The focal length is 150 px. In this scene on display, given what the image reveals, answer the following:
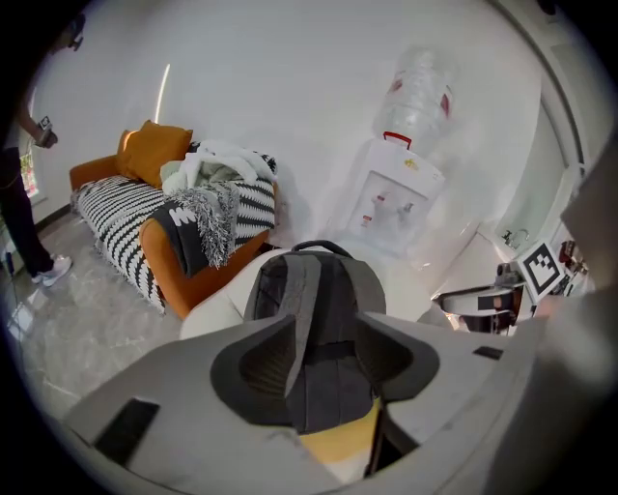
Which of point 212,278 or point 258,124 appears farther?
point 258,124

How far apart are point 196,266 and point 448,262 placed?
1432mm

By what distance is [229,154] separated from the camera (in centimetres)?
43.6

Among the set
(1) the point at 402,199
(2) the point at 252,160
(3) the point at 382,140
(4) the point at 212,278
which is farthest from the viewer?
(2) the point at 252,160

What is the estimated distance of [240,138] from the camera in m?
0.642

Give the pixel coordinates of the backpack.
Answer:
[319, 300]

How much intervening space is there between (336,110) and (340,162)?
25.8cm

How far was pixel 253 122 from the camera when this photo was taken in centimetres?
59.5

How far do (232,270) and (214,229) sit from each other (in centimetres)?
27.3

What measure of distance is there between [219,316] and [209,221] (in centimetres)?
22.4

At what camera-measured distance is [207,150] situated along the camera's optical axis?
16.90 inches

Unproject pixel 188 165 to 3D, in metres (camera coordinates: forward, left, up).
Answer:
(0.406, 0.481, 0.294)

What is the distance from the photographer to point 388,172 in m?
0.397

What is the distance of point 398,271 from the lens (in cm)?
44.1

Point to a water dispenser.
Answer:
[396, 198]

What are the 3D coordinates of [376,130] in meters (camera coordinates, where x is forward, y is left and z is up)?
(0.437, -0.221, 0.421)

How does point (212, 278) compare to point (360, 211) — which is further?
point (360, 211)

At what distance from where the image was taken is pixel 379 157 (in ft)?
1.239

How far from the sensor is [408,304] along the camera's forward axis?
0.415 meters
